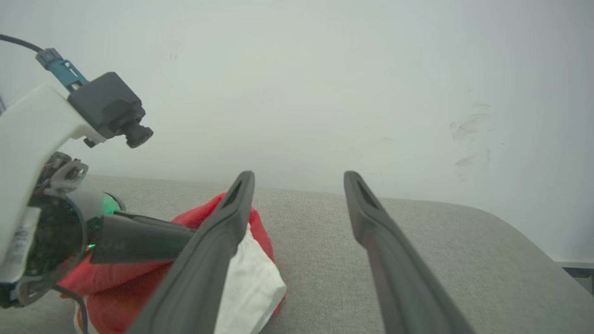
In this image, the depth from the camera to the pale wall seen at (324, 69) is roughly 52.7 cm.
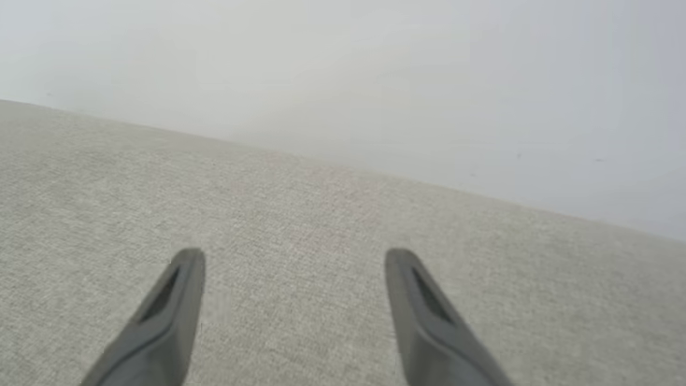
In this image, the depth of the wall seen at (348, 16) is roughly 48.8 cm.
